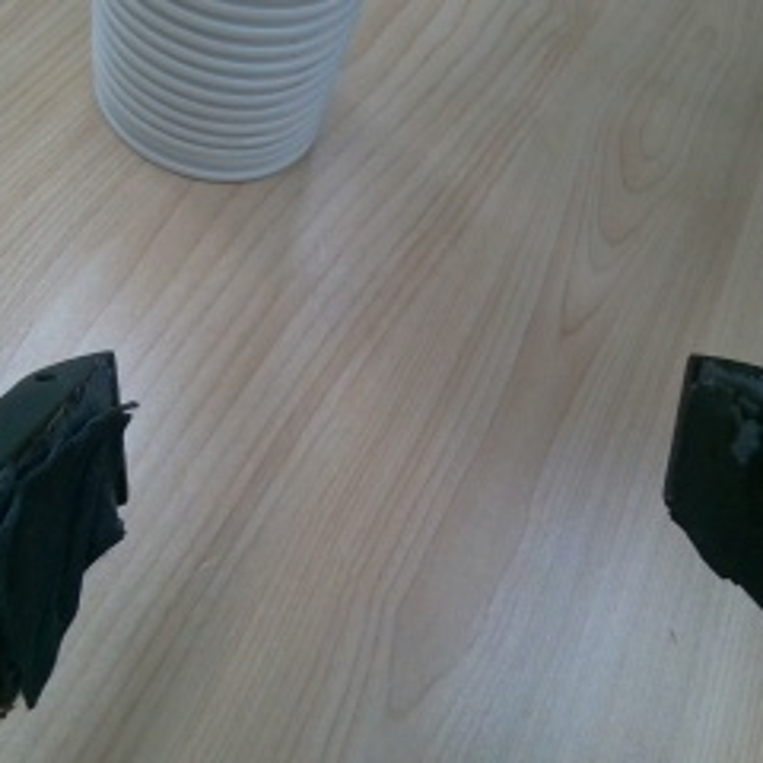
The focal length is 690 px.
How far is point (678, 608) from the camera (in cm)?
19.5
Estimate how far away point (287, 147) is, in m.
0.211
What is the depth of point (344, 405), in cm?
19.3
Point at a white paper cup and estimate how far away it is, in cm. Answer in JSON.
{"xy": [217, 71], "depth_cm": 17.5}
